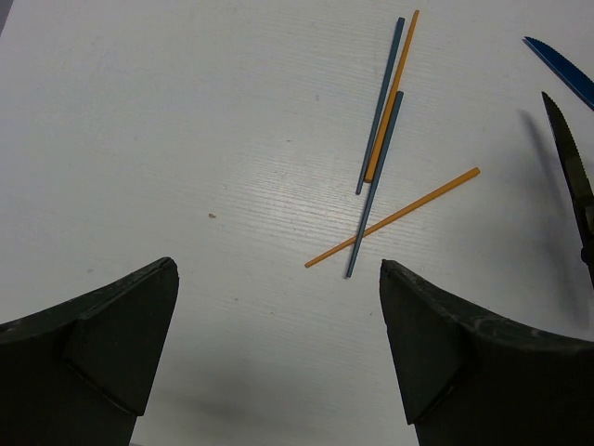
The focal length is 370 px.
What's the approach-axis offset to the blue knife near [557, 65] from the fingertips? 274 mm
In this picture, the blue knife near [557, 65] is left of the gripper or right? right
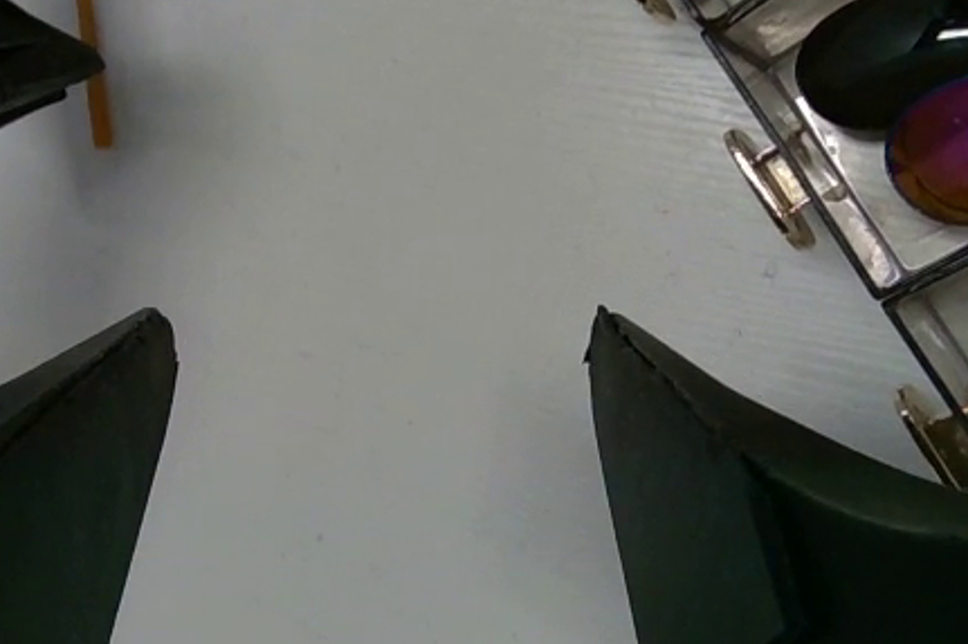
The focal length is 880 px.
What's the approach-axis offset to the black spoon near [890, 50] from the fingertips? 109 mm
In this picture, the black spoon near [890, 50] is left of the gripper or right? right
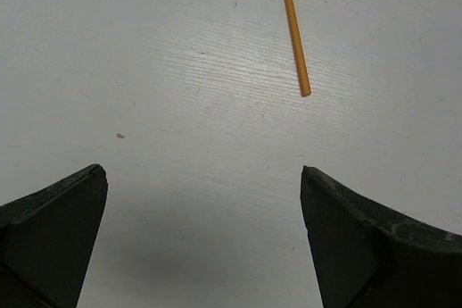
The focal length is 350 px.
What's the approach-axis offset to the loose orange chopstick near [290, 6] from the fingertips? 196 mm
In this picture, the loose orange chopstick near [290, 6] is left of the gripper or right? right
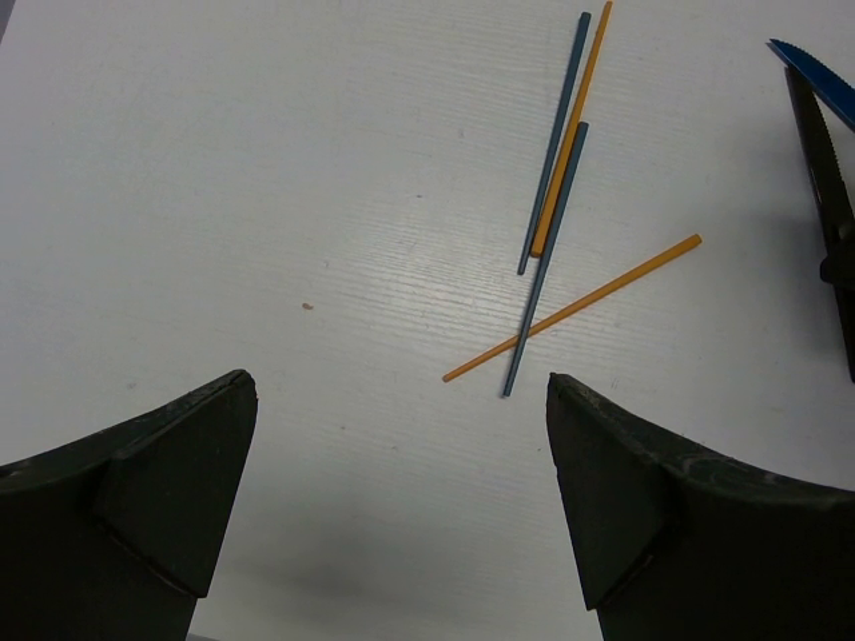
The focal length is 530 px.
What's the approach-axis offset to the black knife near [828, 175] from the fingertips? 212 mm
In this picture, the black knife near [828, 175] is left of the gripper or right? right
